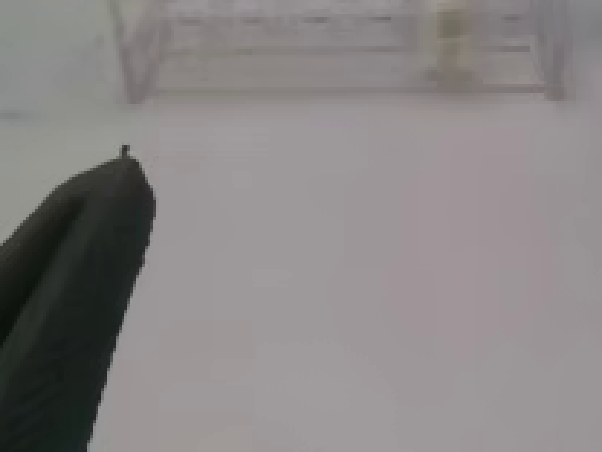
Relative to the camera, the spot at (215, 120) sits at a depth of 51 centimeters.
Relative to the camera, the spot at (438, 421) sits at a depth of 34 centimeters.
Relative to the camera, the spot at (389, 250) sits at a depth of 41 centimeters.
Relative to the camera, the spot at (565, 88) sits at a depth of 50 centimeters.
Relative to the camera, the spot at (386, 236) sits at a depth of 42 centimeters.
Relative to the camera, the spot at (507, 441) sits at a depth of 33 centimeters.
